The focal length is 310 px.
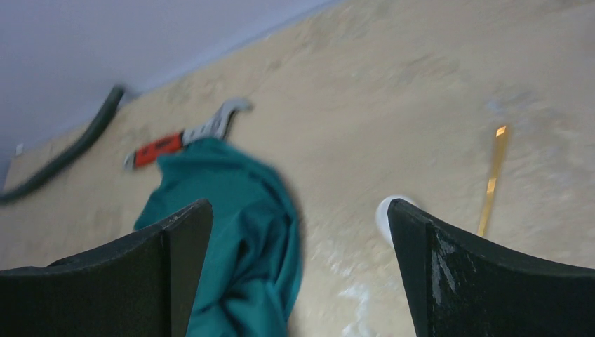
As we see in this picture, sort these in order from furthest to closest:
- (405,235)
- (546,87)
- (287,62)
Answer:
(287,62)
(546,87)
(405,235)

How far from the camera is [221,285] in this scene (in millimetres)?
331

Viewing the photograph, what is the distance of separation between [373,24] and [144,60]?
41.5cm

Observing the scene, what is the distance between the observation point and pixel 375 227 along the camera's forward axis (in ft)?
1.10

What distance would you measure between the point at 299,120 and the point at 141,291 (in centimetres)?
35.9

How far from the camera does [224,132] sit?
1.540 ft

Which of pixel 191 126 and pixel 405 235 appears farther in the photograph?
pixel 191 126

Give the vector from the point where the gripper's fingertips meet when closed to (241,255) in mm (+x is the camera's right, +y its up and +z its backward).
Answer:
(-68, -76, -190)

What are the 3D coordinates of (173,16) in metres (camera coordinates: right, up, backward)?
(-0.211, 0.255, -0.490)

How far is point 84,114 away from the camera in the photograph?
65.1 centimetres

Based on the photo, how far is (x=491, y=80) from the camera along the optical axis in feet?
1.11

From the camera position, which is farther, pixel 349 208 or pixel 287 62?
pixel 287 62

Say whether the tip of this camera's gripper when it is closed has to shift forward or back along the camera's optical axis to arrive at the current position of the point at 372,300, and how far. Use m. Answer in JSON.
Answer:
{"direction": "forward", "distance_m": 0.163}

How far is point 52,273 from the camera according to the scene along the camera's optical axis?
56 millimetres

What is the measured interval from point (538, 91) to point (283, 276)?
0.34 metres

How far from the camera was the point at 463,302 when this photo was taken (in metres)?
0.08

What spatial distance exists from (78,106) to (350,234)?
64.2cm

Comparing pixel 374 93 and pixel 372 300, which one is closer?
pixel 372 300

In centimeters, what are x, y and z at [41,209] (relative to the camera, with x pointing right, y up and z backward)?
(-51.9, -7.1, -59.6)

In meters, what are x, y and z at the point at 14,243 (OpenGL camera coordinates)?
(-0.569, -0.138, -0.593)

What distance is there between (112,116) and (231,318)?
19.39 inches

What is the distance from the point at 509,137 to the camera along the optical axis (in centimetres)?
31.3

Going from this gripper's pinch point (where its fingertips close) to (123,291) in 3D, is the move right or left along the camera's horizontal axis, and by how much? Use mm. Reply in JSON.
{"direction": "left", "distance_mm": 44}

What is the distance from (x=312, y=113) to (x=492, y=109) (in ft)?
0.70

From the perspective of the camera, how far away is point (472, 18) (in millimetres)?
373

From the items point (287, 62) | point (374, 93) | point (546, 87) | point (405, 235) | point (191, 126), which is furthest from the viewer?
point (191, 126)

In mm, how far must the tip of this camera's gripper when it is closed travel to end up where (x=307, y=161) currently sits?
251
